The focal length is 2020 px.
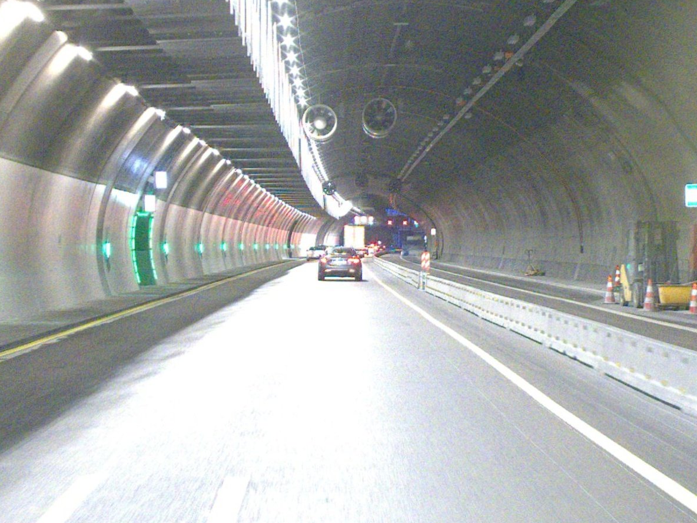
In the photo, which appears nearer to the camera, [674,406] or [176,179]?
[674,406]

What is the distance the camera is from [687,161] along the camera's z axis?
5954 centimetres

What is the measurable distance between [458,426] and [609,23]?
35505 mm

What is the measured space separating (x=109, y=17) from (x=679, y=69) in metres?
22.0

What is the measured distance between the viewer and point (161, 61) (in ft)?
133

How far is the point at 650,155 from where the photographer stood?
65.2 metres

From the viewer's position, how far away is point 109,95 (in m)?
42.7

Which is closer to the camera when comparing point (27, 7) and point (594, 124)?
point (27, 7)

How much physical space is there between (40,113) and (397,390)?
1817 cm

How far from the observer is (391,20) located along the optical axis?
60.2m

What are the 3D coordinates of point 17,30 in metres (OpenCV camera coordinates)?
(-4.96, -3.44, 30.24)

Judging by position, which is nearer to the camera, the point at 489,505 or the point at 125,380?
the point at 489,505

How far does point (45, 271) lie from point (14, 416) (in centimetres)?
2439

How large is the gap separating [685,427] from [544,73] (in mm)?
50969

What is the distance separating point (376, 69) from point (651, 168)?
15608mm

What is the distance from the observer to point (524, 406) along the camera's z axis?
18895 millimetres

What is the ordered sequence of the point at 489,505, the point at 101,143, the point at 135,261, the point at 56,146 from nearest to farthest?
the point at 489,505 → the point at 56,146 → the point at 101,143 → the point at 135,261

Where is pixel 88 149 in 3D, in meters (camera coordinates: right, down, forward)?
(-5.79, -2.48, 44.99)

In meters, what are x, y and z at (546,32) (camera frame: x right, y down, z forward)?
(5.63, -6.47, 57.39)

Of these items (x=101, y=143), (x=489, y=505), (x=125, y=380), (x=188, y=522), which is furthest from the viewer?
(x=101, y=143)

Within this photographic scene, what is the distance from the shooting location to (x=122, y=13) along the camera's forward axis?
36.6 metres

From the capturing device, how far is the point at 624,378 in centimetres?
2255

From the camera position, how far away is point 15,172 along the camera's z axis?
121 ft
